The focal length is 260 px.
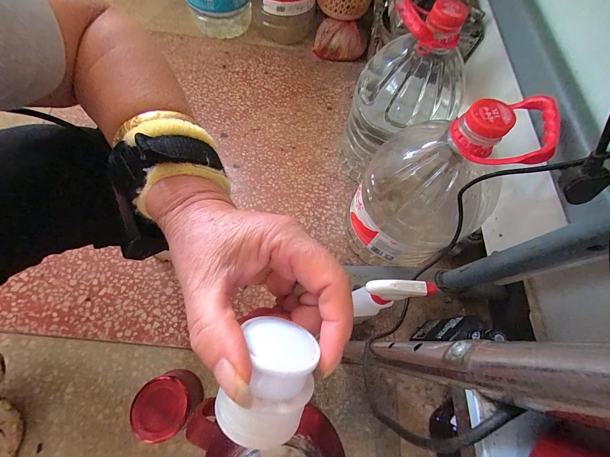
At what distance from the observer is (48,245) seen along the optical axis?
0.34m

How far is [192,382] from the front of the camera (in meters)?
0.53

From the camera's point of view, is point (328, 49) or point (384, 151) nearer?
point (384, 151)

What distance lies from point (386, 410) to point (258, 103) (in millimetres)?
902

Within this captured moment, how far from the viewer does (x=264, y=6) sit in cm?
84.3

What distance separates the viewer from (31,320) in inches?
21.75

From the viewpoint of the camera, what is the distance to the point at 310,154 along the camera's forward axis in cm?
79.0

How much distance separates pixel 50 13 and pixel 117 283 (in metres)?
0.58

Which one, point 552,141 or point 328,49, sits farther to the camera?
point 328,49

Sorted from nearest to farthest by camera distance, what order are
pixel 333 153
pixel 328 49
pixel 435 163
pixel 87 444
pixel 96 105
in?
pixel 96 105 → pixel 435 163 → pixel 87 444 → pixel 333 153 → pixel 328 49

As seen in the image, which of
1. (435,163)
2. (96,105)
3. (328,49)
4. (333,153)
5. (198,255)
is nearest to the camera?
(198,255)

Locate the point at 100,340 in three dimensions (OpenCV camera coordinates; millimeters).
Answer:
(-430, 236, 549)

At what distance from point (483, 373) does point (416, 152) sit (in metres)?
0.37

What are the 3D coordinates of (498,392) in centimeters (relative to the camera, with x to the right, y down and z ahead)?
(10.5, 8.8, 14.1)

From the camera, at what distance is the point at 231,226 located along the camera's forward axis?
5.13 inches

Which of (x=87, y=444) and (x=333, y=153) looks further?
(x=333, y=153)

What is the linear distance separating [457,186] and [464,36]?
17.00 inches

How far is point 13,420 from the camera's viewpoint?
0.47 metres

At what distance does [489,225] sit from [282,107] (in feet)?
2.21

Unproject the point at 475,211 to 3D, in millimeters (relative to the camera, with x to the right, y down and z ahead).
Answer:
(262, -27, 403)

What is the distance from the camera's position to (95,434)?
1.611ft

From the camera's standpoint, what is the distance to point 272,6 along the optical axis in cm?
81.7

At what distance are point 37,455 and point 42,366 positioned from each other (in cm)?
14.9
